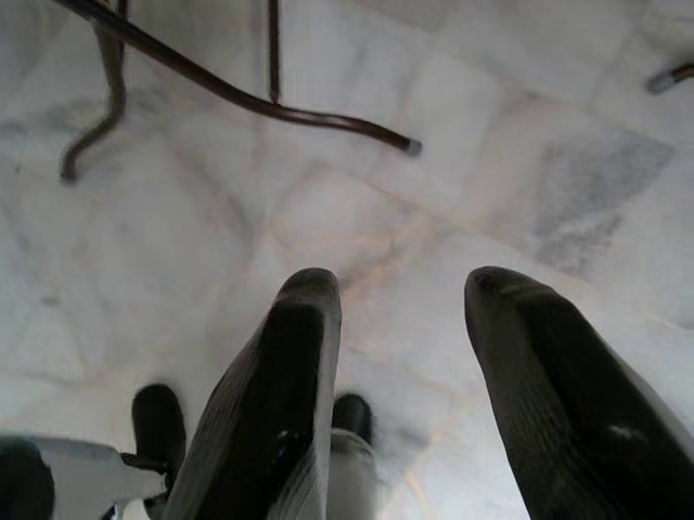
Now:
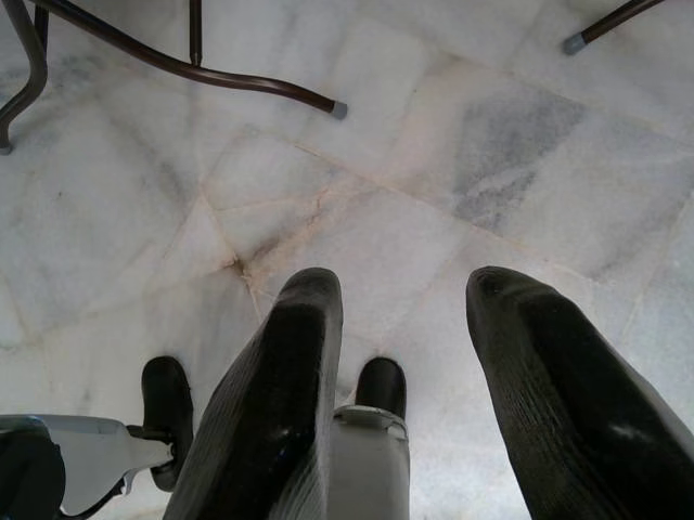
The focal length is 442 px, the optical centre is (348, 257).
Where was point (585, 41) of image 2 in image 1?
[675, 80]
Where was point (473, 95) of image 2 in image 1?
[553, 135]
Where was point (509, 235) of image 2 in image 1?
[595, 282]
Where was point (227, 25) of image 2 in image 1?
[294, 59]
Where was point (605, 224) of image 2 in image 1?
out of view
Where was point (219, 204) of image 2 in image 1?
[287, 241]
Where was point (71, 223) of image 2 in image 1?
[134, 257]
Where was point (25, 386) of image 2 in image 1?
[85, 424]
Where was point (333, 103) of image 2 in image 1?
[407, 140]
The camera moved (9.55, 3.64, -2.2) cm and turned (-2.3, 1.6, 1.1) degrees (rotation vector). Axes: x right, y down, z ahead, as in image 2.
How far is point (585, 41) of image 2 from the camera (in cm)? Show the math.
Match in image 1: (675, 80)
Lens distortion: small
Without the rotation = (675, 80) rotated by (2.3, -1.6, -1.1) degrees = (658, 57)
Disparity in x = 658 - 585 = 73 px
Pixels from centre = 658 - 348 = 310 px
Depth = (focal length * move right - pixels from centre * move ahead) / disparity = (442 * 9.55 - 310 * (-2.2)) / 73 = (4221.1 - (-682)) / 73 = 4903.1 / 73 = 67.2 cm
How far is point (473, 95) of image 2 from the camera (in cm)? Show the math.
Match in image 1: (553, 135)
Lens distortion: small
Without the rotation = (553, 135) rotated by (2.3, -1.6, -1.1) degrees = (538, 114)
Disparity in x = 538 - 473 = 65 px
Pixels from centre = 538 - 348 = 190 px
Depth = (focal length * move right - pixels from centre * move ahead) / disparity = (442 * 9.55 - 190 * (-2.2)) / 65 = (4221.1 - (-418)) / 65 = 4639.1 / 65 = 71.4 cm
